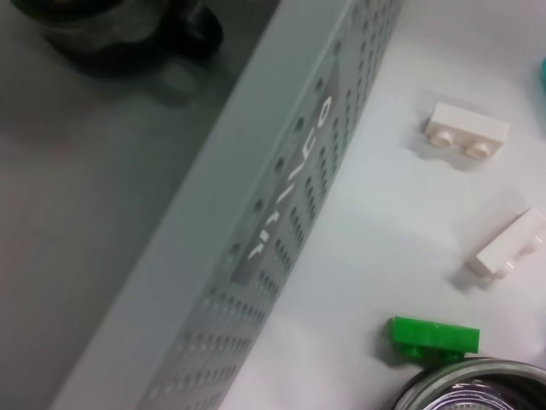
When pixel (450, 48) and pixel (300, 204) are compared by camera distance, the farther is pixel (450, 48).
The green block @ (434, 336) and pixel (44, 58) differ in depth, and the closer of them is the green block @ (434, 336).
The scene depth at pixel (420, 286) is 221 millimeters.
The actual distance between pixel (420, 286) and the green block @ (434, 336) is close to 26 millimeters.
Pixel (461, 352) appears at a camera distance of 202 millimeters.
The distance between the lens and pixel (193, 213) is 72 millimeters.
The scene depth at pixel (197, 371) is 133 millimeters.
